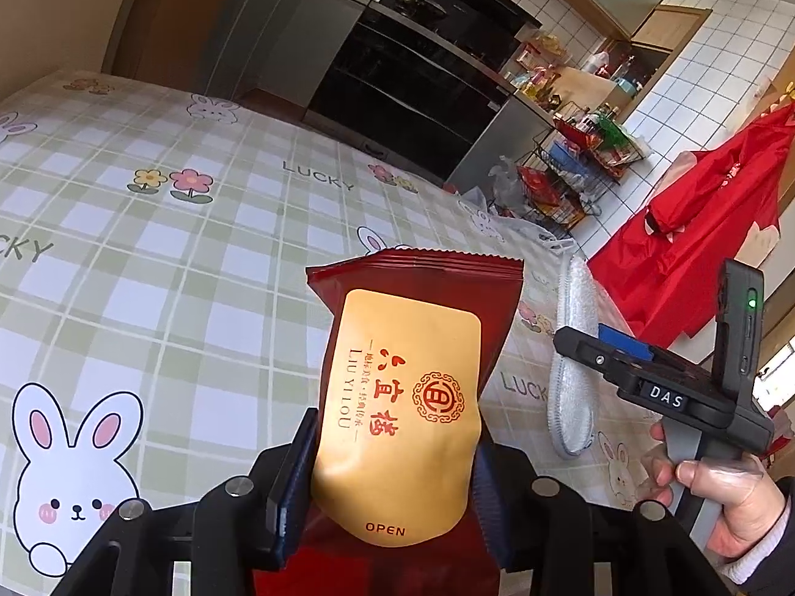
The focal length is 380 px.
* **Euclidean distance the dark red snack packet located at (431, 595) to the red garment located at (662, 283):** 1066mm.
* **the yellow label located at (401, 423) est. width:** 43mm.
